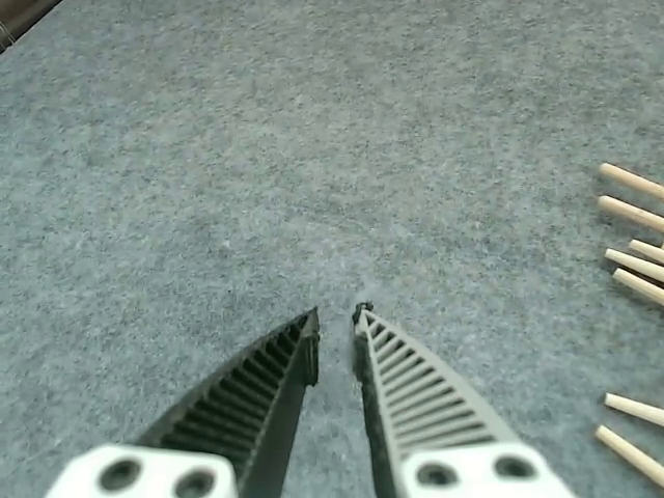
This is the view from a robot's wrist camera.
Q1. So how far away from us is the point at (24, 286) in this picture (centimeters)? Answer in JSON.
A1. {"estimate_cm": 24.3}

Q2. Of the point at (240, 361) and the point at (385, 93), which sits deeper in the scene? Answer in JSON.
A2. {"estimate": "point at (385, 93)"}

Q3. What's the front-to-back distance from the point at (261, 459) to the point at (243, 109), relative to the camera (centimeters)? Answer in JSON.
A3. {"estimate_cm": 20.7}

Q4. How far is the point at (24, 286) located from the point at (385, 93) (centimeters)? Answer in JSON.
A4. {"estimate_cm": 22.3}

